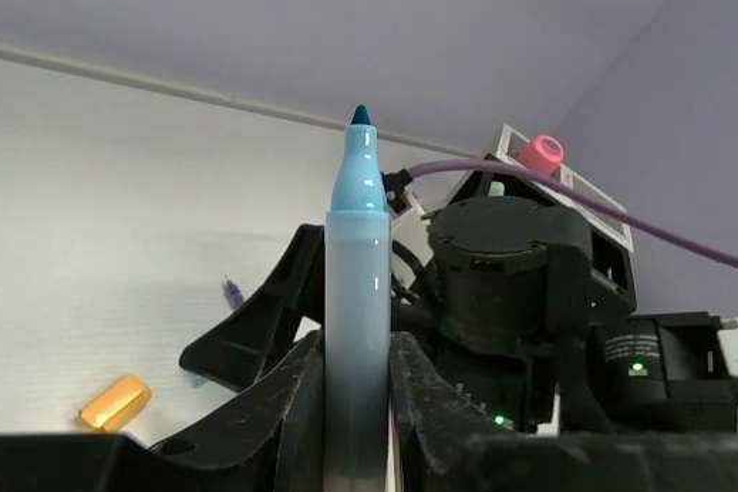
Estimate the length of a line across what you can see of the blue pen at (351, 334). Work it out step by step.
Physical size ≈ 1.4 cm
Edge pixels: (326, 334), (388, 334)
Size in pixels = 388 - 326 = 62 px
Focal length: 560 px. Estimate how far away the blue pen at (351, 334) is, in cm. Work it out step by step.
Distance = focal length · physical size / size in pixels = 560 · 1.4 / 62 = 12.6 cm
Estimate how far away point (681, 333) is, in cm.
26.4
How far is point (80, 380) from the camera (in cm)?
34.8
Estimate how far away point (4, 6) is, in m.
0.51
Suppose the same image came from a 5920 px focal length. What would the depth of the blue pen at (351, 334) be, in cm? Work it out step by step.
Distance = focal length · physical size / size in pixels = 5920 · 1.4 / 62 = 133.7 cm
